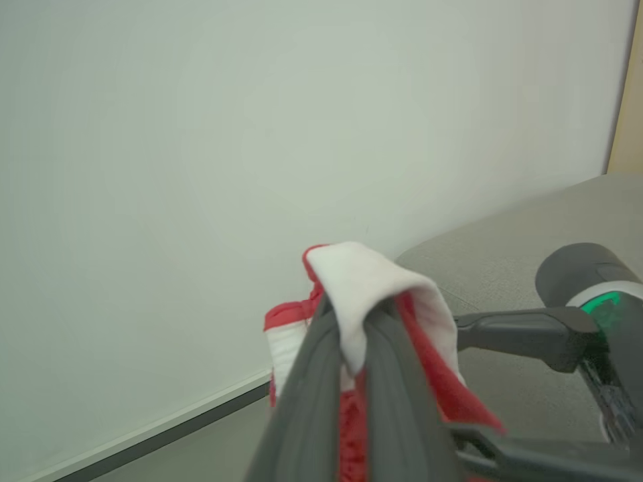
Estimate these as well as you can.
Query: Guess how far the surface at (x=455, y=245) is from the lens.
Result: 0.687m
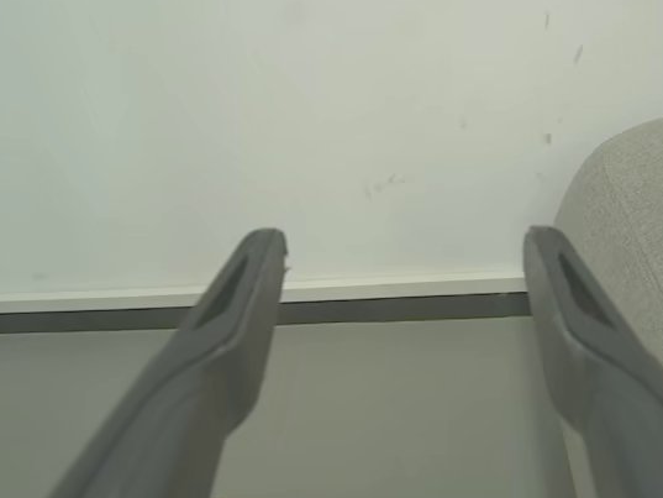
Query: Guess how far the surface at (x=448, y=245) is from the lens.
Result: 0.719m
